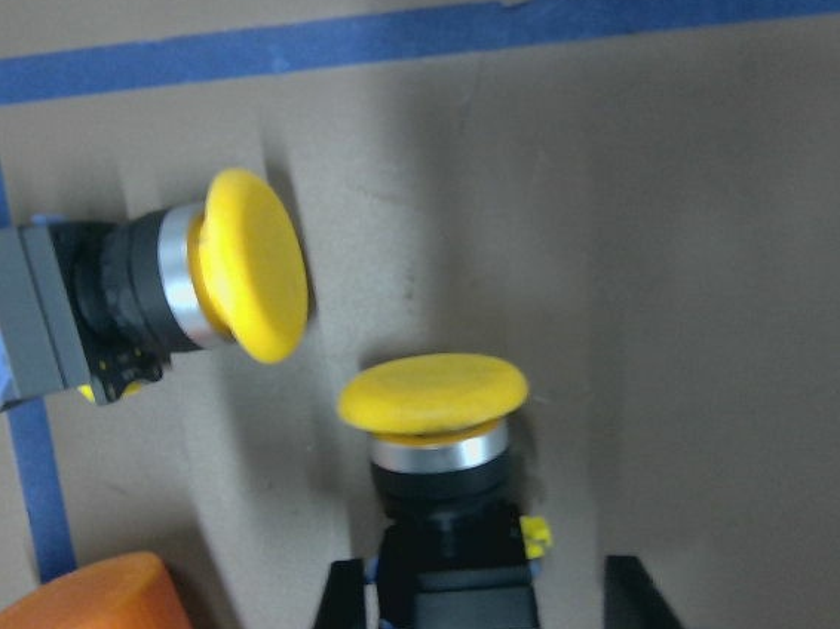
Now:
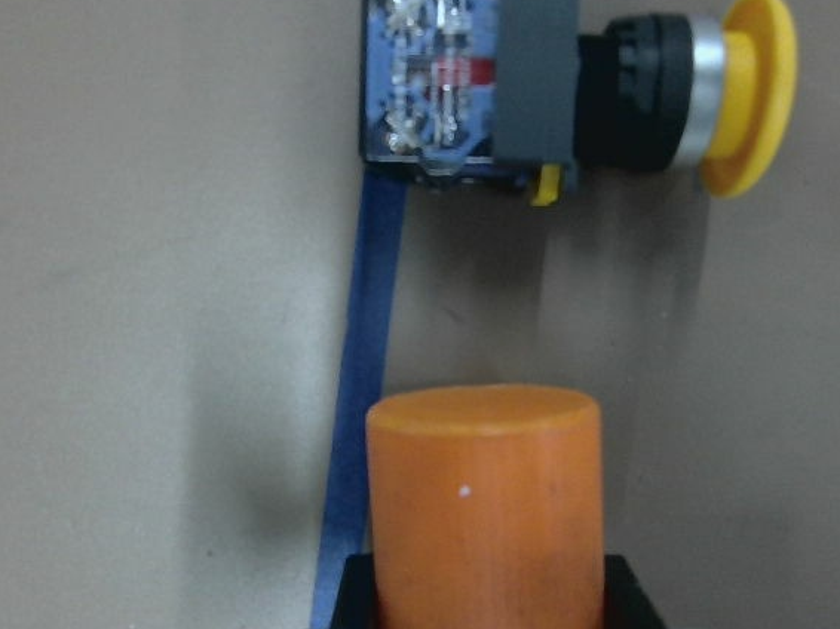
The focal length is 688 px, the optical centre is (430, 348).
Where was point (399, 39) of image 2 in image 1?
out of view
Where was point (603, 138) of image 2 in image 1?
[129, 342]
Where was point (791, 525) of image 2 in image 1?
hidden
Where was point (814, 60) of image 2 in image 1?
[384, 173]
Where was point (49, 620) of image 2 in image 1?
out of view
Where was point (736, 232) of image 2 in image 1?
[356, 355]
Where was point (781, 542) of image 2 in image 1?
out of view
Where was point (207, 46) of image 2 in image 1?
out of view
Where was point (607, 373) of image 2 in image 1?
[272, 510]
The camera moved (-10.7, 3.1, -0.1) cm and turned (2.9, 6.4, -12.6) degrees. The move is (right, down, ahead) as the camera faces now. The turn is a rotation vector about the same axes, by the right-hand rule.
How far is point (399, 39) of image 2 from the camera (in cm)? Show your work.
Same point in image 1: out of view, so can't triangulate
Depth by eye ≈ 12.3 cm
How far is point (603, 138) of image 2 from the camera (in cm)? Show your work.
Same point in image 1: (129, 342)
Lens distortion: small
Without the rotation = (129, 342) rotated by (-2.9, -6.4, 12.6) degrees = (39, 299)
Disparity in x = 39 - 603 = -564 px
Pixels from centre = 39 - 430 = -391 px
Depth = (focal length × move right - pixels from centre × move ahead) / disparity = (688 × (-10.7) - (-391) × (-0.1)) / (-564) = (-7361.6 - 39.1) / (-564) = -7400.7 / (-564) = 13.1 cm
